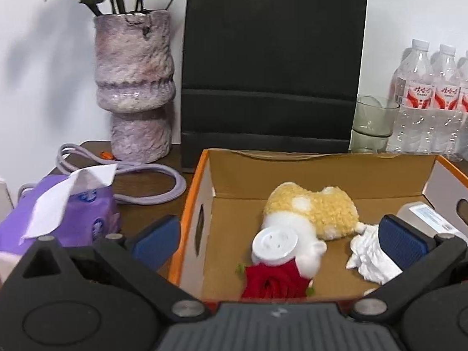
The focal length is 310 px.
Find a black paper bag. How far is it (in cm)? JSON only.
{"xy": [274, 53], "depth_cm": 41.9}
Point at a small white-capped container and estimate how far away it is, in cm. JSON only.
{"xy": [275, 242], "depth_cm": 26.7}
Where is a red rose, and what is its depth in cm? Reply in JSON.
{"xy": [276, 282], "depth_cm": 23.7}
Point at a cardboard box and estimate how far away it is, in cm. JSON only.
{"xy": [466, 190], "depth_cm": 34.4}
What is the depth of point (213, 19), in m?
0.396
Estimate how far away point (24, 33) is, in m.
0.466
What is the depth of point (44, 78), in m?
0.508
